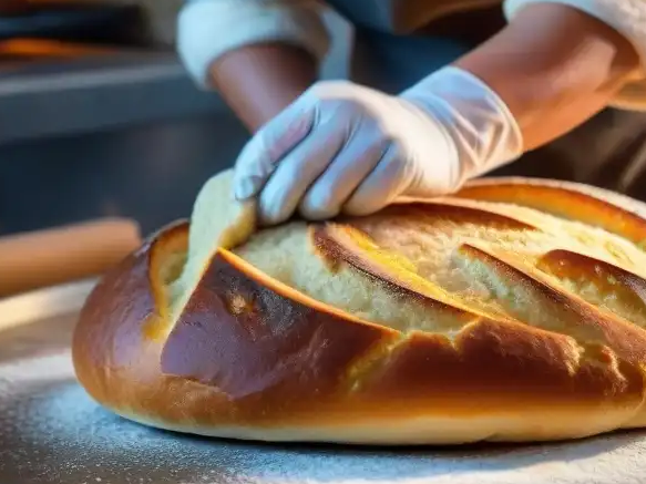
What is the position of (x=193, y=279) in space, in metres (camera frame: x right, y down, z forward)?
(-0.09, 0.03, 1.07)

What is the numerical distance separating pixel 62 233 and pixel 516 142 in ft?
2.02

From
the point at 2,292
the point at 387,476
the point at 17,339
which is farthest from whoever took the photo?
the point at 2,292

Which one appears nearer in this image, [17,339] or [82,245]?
[17,339]

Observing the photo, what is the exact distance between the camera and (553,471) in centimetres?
85

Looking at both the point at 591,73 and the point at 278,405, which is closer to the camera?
the point at 278,405

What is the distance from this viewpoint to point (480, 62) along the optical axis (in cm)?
126

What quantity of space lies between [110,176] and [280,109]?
1.71 m

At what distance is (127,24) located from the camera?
133 inches

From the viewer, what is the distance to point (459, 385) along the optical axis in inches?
35.0

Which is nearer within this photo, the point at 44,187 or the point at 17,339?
the point at 17,339

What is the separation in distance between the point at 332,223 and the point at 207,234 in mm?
108

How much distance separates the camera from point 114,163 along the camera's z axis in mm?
3282

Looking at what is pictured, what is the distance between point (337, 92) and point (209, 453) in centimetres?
34

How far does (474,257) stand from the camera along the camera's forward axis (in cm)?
101

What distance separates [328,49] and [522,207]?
0.76m

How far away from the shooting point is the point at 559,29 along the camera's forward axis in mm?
1284

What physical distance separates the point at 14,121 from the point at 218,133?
0.85 m

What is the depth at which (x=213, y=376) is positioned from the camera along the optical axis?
3.05 feet

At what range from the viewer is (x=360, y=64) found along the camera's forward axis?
181 centimetres

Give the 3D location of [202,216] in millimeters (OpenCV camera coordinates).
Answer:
(-96, -20, 1168)

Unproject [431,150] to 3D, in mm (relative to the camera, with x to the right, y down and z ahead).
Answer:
(85, -72, 1146)

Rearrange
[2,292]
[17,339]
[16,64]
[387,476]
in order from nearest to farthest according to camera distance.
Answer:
[387,476] < [17,339] < [2,292] < [16,64]
